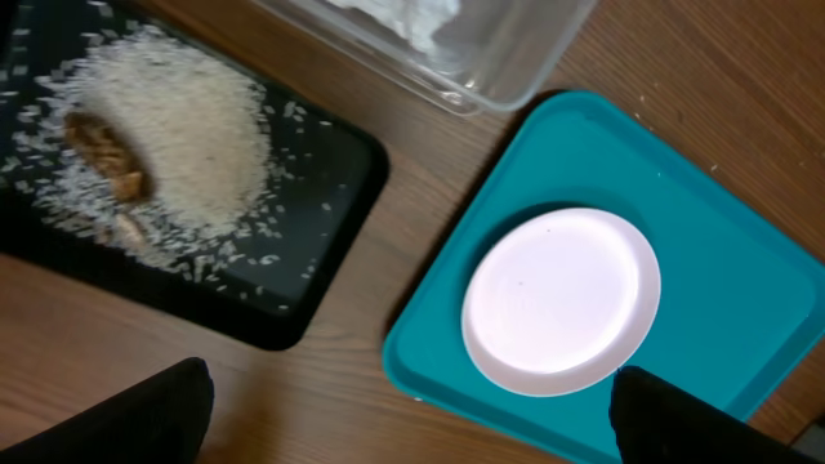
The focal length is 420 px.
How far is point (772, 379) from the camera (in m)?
0.457
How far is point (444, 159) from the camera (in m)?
0.337
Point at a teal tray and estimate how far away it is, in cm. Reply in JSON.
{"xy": [740, 320], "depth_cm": 43.5}
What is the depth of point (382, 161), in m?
0.321
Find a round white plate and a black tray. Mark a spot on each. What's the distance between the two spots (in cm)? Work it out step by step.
Round white plate: at (565, 284), depth ≈ 37.6 cm
Black tray: at (339, 179), depth ≈ 32.8 cm
Offset in the image plane ≈ 21.3 cm
Depth offset = 37.6 - 32.8 = 4.8 cm
Distance = √(offset in the image plane² + depth offset²) = √(21.3² + 4.8²) = 21.8 cm
